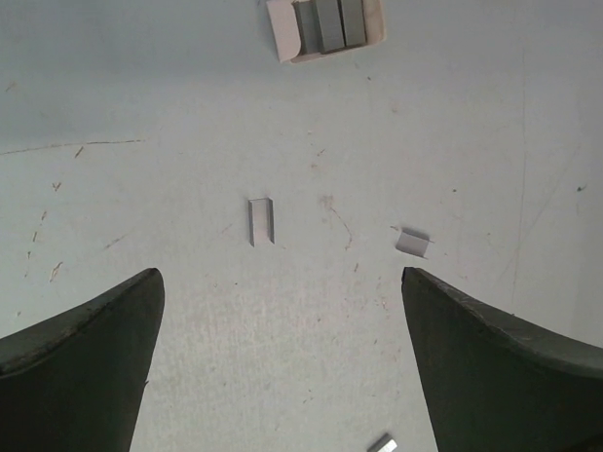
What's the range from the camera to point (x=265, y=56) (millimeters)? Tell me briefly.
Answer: The camera is separated from point (x=265, y=56) by 220 mm.
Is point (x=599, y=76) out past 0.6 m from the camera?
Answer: No
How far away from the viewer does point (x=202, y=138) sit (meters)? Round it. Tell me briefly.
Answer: Measured from the camera, point (x=202, y=138) is 0.22 m away.
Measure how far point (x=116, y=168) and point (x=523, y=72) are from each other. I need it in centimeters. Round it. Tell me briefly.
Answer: Going straight from point (x=116, y=168) to point (x=523, y=72) covers 28 cm.
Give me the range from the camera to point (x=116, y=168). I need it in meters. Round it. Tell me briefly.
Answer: Along the camera's viewing axis, point (x=116, y=168) is 0.20 m out.
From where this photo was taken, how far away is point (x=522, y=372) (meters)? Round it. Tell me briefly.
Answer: Measured from the camera, point (x=522, y=372) is 0.08 m away.
